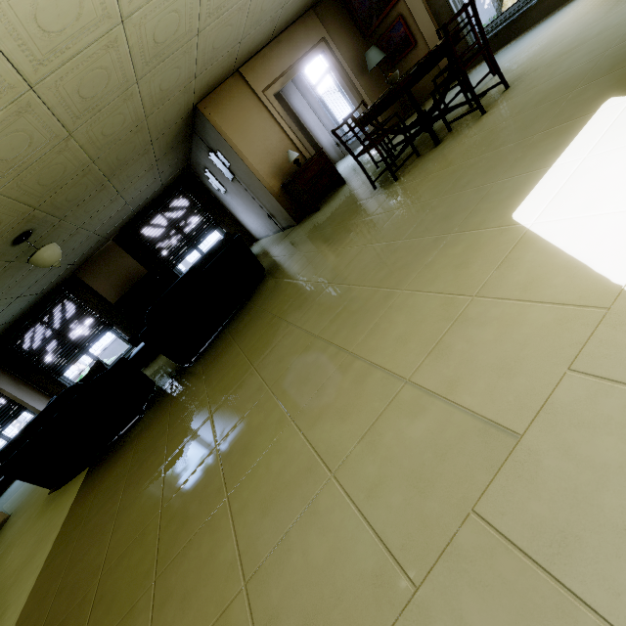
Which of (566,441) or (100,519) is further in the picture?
(100,519)

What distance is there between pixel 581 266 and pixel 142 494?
299 cm

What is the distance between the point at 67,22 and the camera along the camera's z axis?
7.93 feet

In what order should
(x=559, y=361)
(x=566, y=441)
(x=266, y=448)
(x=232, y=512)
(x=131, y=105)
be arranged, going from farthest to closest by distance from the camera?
(x=131, y=105)
(x=266, y=448)
(x=232, y=512)
(x=559, y=361)
(x=566, y=441)

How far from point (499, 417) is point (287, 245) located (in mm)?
5210

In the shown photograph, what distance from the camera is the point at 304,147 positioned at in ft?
21.4

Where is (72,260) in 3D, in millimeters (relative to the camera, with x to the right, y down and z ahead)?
(-5829, -1270, 7598)

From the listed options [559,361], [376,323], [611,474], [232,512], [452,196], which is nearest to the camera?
[611,474]

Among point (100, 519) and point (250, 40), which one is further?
point (250, 40)

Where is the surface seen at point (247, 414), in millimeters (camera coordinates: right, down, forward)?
(-440, 684, 2115)

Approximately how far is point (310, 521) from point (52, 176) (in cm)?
501

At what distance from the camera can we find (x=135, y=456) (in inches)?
122

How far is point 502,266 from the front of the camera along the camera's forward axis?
145 centimetres

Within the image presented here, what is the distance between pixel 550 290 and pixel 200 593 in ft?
6.04

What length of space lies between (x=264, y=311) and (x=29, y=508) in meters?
4.89

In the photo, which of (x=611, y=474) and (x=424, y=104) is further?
(x=424, y=104)

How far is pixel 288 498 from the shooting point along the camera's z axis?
1.33 metres

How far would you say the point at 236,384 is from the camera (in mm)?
2631

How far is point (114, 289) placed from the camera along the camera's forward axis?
8867mm

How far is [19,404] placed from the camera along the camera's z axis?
27.6 ft

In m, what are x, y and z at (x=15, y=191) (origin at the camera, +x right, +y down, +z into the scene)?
(-3.45, -1.41, 3.63)

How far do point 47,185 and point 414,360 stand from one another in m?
5.06

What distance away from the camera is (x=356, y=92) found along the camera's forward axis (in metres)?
6.79
